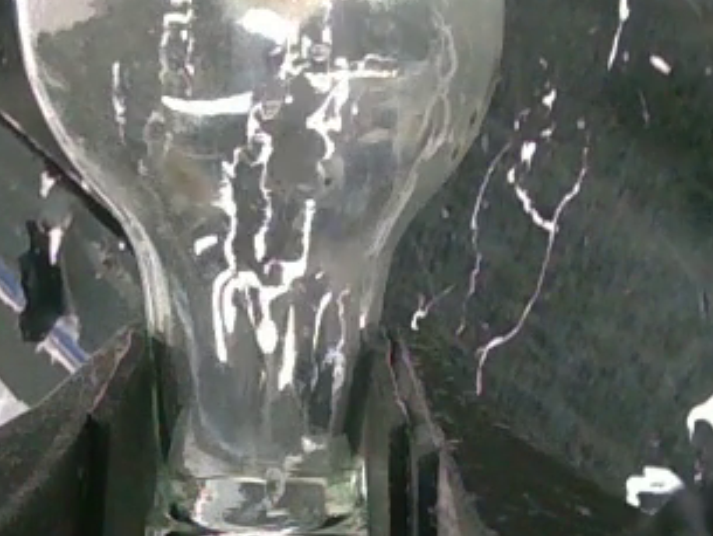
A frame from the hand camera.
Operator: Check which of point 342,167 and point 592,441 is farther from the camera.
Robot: Point 592,441.
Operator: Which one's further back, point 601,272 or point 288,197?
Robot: Point 601,272.
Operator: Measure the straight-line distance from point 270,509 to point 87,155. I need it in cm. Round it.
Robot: 5 centimeters.
